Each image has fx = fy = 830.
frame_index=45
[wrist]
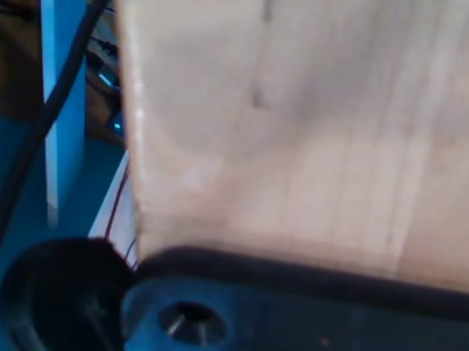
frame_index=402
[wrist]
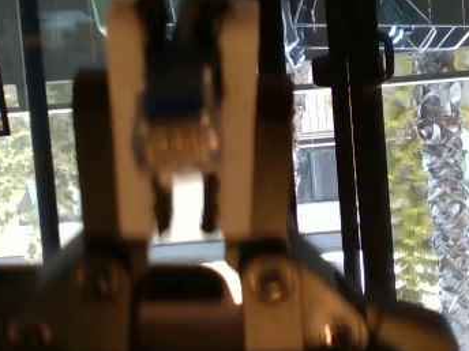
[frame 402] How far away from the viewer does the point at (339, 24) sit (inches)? Roughly 96.2 inches.
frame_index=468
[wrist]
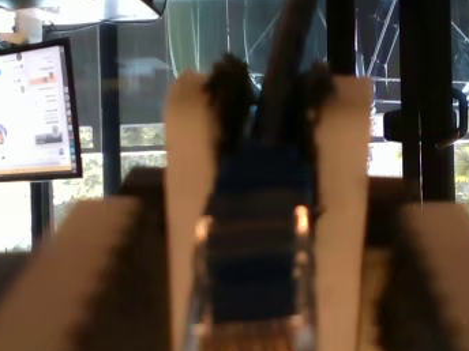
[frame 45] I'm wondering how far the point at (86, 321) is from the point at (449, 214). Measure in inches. Around 2.7 inches, point to point.
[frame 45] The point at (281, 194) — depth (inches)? Its depth is about 5.0 inches.
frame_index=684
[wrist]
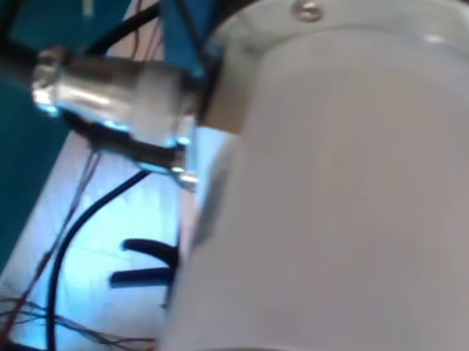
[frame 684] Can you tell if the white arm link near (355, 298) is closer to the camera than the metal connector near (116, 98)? Yes
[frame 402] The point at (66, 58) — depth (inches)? 106.8 inches or so.
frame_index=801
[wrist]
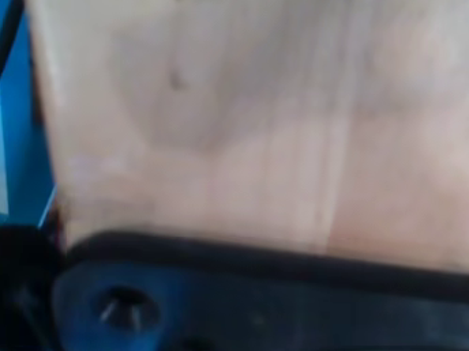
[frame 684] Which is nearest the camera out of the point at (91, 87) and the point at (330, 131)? The point at (330, 131) is closer.
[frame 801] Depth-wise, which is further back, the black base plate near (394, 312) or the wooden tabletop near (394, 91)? It would be the black base plate.
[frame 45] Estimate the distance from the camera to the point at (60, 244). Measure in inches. 6.1 inches or so.
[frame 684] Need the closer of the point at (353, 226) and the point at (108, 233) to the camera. It looks like the point at (353, 226) is nearer.
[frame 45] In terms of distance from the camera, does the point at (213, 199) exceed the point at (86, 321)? No
